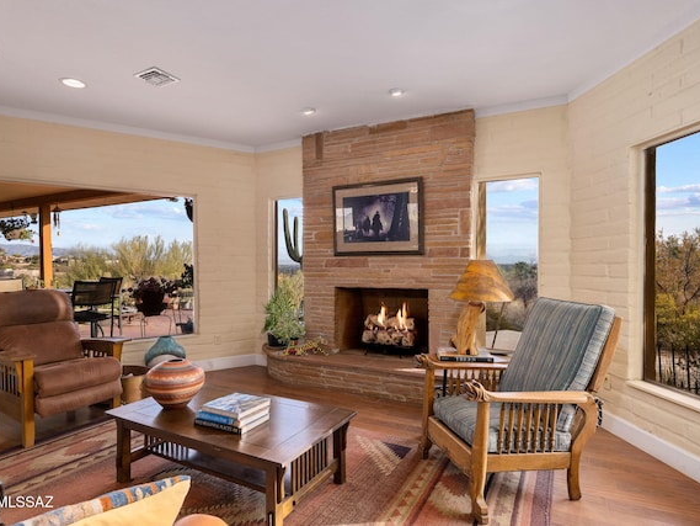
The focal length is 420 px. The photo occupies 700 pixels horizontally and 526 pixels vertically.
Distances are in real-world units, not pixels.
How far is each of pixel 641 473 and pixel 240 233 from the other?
4407 mm

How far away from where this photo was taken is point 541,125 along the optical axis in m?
3.84

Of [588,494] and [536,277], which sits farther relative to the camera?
[536,277]

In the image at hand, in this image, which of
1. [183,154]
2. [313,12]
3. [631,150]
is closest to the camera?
[313,12]

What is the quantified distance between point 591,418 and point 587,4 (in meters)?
2.27

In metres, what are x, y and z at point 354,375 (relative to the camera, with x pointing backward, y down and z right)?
(-4.08, 1.08, 0.04)

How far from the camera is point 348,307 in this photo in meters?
4.80

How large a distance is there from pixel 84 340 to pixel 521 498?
3510mm

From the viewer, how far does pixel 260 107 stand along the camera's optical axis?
3.98 meters

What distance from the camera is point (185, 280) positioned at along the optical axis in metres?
4.99

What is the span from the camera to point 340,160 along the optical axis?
4.62 m

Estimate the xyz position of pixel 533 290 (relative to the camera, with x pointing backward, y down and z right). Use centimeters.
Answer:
(-395, 25, 169)

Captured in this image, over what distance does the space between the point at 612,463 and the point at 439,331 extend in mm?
1723

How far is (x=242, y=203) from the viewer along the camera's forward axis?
17.2 feet

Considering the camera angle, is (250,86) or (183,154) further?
(183,154)

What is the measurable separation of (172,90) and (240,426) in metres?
2.86

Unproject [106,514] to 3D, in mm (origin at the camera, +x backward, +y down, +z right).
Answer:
(-693, 416, -404)

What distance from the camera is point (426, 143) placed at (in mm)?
4165

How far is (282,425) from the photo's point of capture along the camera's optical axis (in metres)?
2.17

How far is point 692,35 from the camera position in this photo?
8.40 ft

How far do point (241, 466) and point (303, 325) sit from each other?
8.64ft

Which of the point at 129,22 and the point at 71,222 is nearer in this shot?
the point at 129,22

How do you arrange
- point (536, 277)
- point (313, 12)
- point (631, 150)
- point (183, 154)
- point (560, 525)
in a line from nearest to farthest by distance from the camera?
point (560, 525) → point (313, 12) → point (631, 150) → point (536, 277) → point (183, 154)
